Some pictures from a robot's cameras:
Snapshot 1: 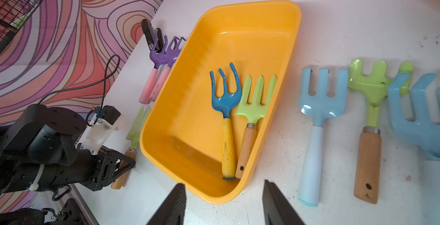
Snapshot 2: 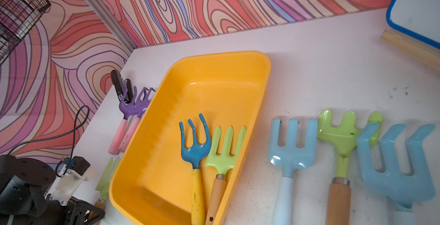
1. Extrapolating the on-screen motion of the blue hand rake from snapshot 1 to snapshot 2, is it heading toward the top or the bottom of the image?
the bottom
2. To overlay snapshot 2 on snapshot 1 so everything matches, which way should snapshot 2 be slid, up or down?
up
